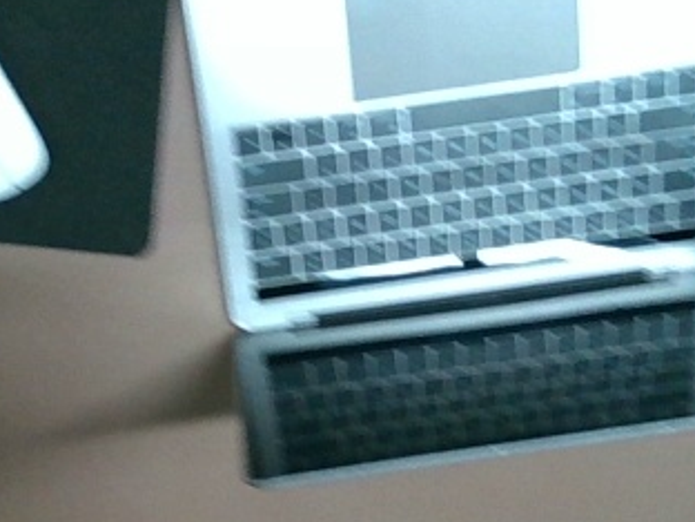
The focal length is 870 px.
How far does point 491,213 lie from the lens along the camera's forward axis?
0.531 m

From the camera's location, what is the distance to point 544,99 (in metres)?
0.523

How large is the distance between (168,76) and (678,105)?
296 mm

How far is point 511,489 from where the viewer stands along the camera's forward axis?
57.2 centimetres

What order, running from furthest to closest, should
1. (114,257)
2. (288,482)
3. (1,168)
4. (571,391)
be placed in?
(114,257) > (1,168) > (571,391) > (288,482)

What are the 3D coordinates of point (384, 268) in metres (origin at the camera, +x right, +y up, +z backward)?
(0.021, -0.005, -0.528)

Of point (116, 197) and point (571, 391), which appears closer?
point (571, 391)

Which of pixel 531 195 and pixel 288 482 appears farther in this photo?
pixel 531 195

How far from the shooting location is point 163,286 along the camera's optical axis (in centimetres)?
51.3

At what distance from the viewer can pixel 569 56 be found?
52.1cm

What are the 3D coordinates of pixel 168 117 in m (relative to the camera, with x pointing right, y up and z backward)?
(-0.103, 0.082, -0.495)

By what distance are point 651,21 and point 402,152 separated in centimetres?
15.7

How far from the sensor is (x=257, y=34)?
1.608 ft

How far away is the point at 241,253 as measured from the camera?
51.2 centimetres

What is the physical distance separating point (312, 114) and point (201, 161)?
6.9cm

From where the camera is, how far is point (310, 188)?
51.1 cm

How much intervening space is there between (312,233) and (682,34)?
0.237 meters

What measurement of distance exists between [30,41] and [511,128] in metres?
0.278

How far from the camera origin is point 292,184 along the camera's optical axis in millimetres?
509

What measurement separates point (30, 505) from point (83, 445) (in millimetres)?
55

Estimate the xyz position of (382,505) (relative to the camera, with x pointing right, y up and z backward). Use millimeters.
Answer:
(22, -160, -561)

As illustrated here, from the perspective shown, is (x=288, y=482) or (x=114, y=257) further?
(x=114, y=257)

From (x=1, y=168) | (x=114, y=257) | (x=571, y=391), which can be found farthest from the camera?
(x=114, y=257)
